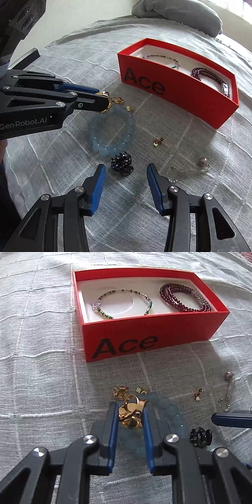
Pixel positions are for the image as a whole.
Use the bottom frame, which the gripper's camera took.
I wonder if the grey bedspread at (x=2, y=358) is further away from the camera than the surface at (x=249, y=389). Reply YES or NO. NO.
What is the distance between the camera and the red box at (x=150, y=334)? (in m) Its depth is about 0.162 m.
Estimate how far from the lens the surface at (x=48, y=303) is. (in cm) It's 20.4 cm away.
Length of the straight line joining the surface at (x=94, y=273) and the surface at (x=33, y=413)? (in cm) About 16.8 cm, straight-line.
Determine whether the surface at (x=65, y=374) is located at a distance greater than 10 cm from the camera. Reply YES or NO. YES.
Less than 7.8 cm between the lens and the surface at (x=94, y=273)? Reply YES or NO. NO.
